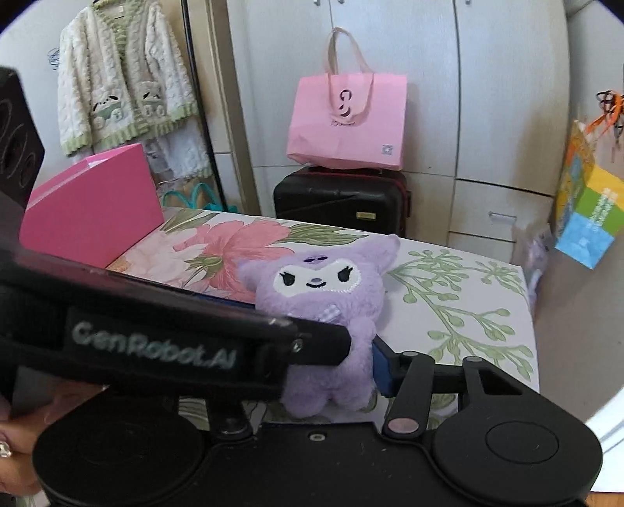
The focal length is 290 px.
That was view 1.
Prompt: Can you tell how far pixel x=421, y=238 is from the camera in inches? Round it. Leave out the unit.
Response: 37

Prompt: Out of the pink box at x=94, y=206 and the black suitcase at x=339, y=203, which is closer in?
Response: pink box

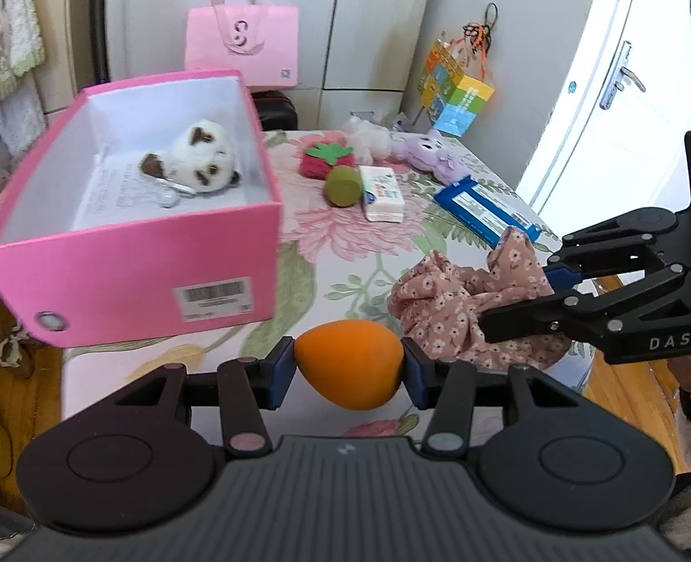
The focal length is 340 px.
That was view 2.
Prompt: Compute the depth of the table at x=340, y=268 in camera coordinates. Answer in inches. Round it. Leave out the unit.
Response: 12

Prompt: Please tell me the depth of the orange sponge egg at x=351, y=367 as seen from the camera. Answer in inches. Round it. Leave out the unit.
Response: 5

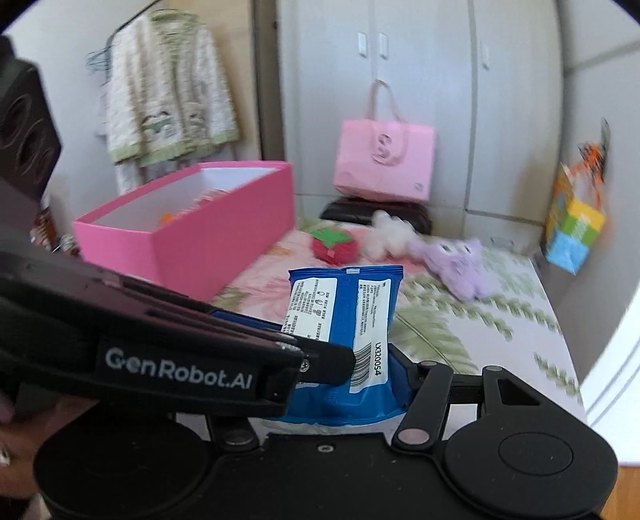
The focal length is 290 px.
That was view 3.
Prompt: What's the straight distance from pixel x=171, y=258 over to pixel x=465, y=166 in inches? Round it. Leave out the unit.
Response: 39

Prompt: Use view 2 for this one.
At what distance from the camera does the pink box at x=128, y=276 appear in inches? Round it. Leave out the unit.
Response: 7

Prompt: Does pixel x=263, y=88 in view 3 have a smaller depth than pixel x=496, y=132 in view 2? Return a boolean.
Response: False

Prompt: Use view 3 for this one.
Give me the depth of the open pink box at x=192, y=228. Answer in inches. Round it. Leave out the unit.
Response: 11

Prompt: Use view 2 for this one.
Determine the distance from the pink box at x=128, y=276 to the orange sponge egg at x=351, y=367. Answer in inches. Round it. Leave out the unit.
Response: 5

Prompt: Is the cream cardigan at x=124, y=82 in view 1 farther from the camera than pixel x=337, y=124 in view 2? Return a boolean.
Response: False

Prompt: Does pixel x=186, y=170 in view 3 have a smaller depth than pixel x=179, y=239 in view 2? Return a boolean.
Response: False

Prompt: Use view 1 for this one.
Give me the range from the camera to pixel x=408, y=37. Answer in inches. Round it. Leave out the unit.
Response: 22

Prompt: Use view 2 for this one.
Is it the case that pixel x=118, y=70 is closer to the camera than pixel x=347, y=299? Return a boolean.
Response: False

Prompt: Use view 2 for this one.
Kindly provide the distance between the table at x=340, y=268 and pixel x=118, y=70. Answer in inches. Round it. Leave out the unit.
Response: 38

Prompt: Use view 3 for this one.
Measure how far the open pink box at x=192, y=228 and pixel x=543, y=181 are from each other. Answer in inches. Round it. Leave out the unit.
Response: 45

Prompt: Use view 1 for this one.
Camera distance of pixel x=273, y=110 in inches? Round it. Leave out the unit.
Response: 33

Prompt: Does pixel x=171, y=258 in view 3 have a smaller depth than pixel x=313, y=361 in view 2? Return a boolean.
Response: False

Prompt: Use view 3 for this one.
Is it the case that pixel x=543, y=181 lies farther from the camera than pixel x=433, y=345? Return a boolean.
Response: True

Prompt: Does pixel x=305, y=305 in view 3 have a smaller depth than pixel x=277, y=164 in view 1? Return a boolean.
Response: True

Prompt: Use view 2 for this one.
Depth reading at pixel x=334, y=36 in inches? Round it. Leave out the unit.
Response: 35

